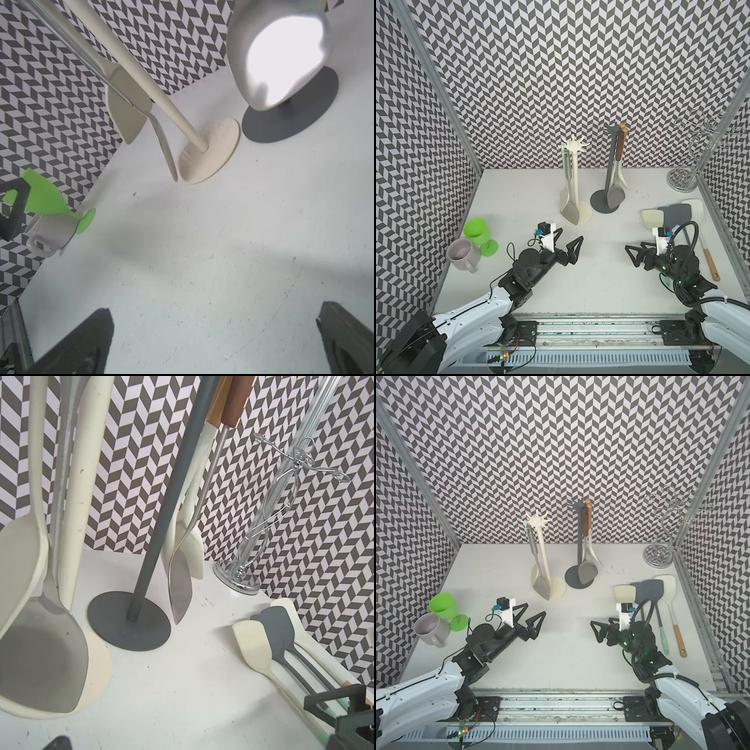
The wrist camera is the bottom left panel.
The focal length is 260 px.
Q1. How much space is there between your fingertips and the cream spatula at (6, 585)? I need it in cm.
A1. About 18.6 centimeters.

